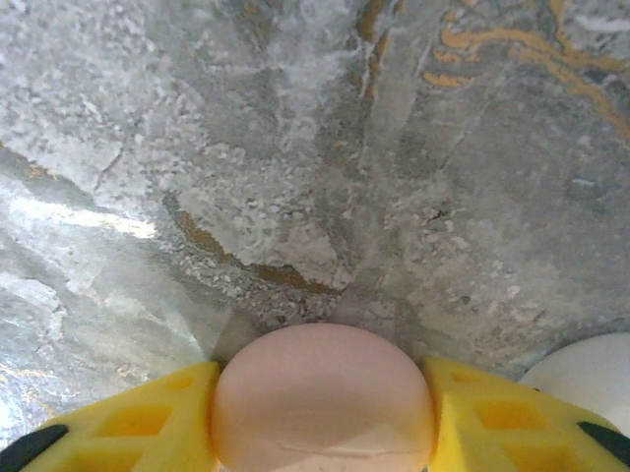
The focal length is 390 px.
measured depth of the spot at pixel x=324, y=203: 72 mm.
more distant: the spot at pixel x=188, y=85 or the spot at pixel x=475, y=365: The spot at pixel x=475, y=365.
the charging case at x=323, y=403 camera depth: 71 mm.
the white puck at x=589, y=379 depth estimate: 78 mm.
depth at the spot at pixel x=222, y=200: 71 mm.
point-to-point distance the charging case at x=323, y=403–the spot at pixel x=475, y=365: 45 mm.
